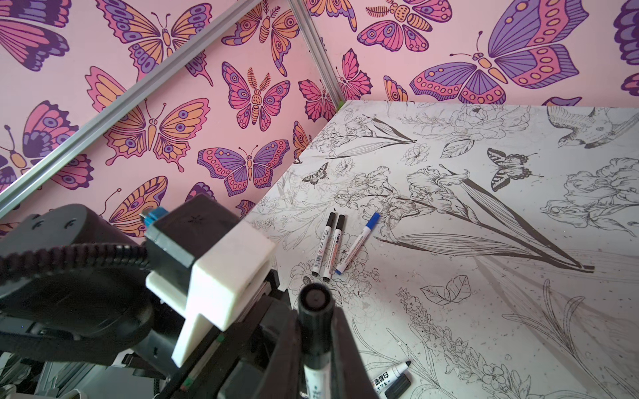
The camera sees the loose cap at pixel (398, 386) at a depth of 285 millimeters.
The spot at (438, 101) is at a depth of 589 millimeters.
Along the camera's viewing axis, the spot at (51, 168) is 459 millimeters out.
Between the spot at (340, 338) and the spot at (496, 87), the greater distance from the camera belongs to the spot at (496, 87).
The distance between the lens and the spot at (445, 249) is 361 millimeters.
